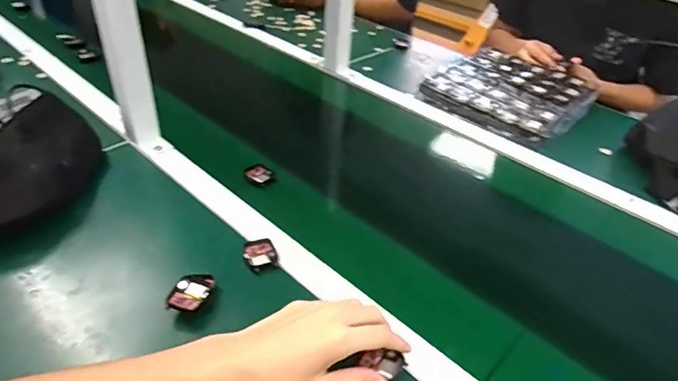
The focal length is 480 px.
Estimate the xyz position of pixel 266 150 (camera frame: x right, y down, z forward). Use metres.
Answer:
(-0.177, -0.098, 1.172)

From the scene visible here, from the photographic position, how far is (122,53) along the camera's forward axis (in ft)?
2.03

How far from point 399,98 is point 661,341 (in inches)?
24.00

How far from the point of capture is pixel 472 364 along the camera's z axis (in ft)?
2.53

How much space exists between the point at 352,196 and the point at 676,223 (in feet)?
2.23

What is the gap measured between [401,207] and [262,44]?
483 mm

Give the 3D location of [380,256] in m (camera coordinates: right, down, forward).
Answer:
(0.064, 0.104, 0.748)

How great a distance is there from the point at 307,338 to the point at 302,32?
94.6 cm

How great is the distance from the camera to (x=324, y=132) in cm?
114.9

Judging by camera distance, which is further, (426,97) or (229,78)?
(229,78)

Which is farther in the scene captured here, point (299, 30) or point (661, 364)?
point (299, 30)

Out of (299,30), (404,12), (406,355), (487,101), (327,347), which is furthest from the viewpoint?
(404,12)

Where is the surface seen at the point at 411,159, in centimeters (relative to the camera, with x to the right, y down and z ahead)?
(16.9, -7.1, 111.0)

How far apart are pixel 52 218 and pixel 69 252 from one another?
48 millimetres

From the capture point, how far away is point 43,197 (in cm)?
60.2

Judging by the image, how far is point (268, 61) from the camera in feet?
3.46

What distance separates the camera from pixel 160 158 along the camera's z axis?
736 mm

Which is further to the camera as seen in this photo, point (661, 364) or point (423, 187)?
point (423, 187)

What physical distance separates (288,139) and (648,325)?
0.82 m

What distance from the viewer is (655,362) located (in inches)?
29.45

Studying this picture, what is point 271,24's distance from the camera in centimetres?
126.3

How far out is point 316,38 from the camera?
3.847ft

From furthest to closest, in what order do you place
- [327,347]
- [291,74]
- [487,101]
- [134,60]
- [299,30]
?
[299,30]
[291,74]
[487,101]
[134,60]
[327,347]
